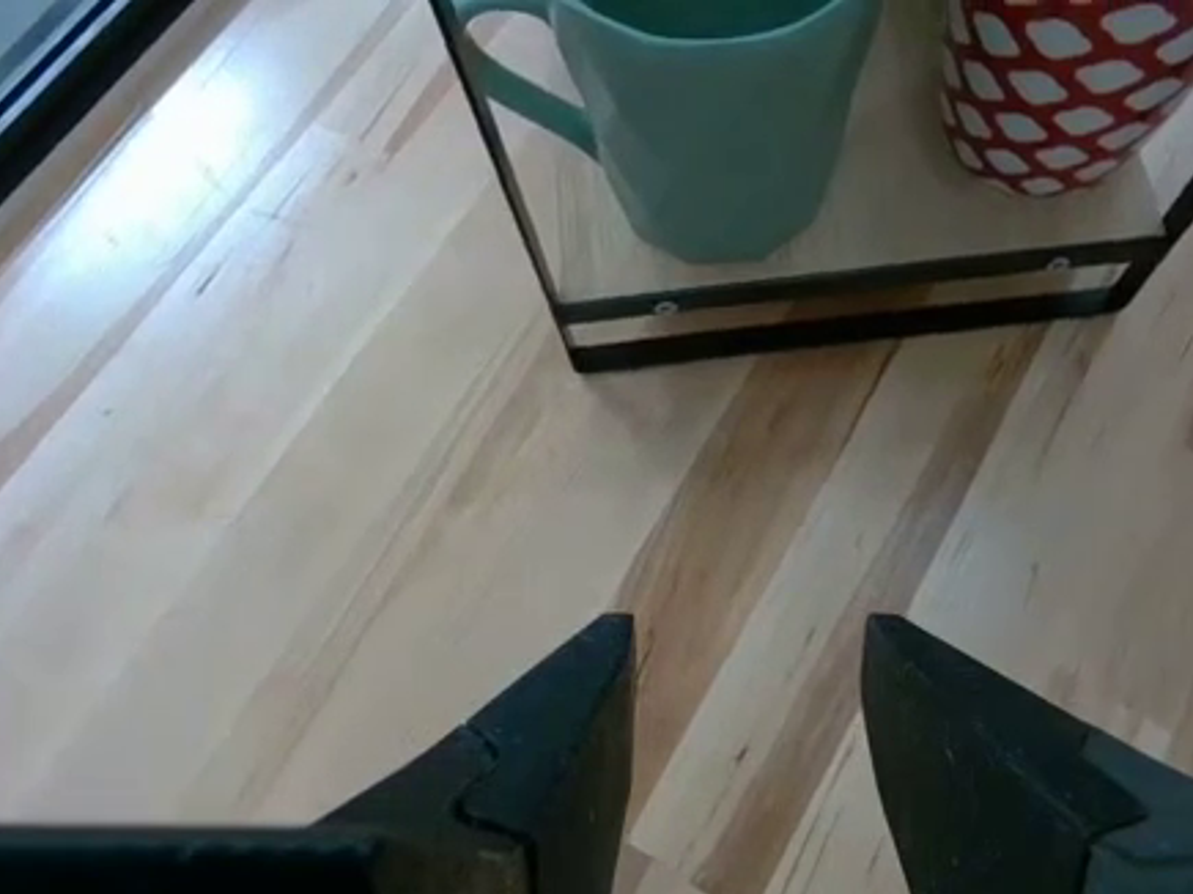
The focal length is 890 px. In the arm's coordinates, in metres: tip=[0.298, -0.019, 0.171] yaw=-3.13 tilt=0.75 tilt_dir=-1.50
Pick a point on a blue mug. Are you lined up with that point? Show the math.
Blue mug: pixel (714, 80)
Where the gripper would land if it went straight down: (750, 785)
Gap right in the image ≈ -0.005 m
Gap up in the image ≈ 0.150 m
Image right, in the arm's axes = (cos(yaw), sin(yaw)) = (cos(-3.13), sin(-3.13)) = (-1.000, -0.012)
Image up, in the arm's axes = (-sin(yaw), cos(yaw)) = (0.012, -1.000)
Move = gap right × image right + gap up × image up = -0.005 × (-1.000, -0.012) + 0.150 × (0.012, -1.000) = (0.007, -0.150) m
New position = tip + move = (0.298, -0.019) + (0.007, -0.150) = (0.305, -0.169) m
Distance to move = √(0.007² + (-0.150)²) = 0.150 m
Lined up (within 0.02 m)? 0.150 ≥ 0.02, so no
